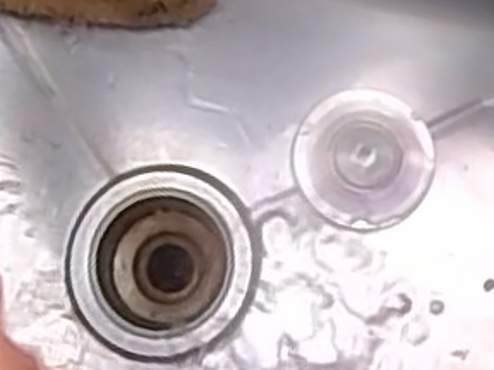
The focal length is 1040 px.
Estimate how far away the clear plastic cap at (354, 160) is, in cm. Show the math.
Edges: (290, 160), (435, 160)
Real span ~ 8.9 cm
Span in pixels = 435 - 290 = 145 px
Distance = focal length * real span / span in pixels = 1040 * 8.9 / 145 = 63.8 cm
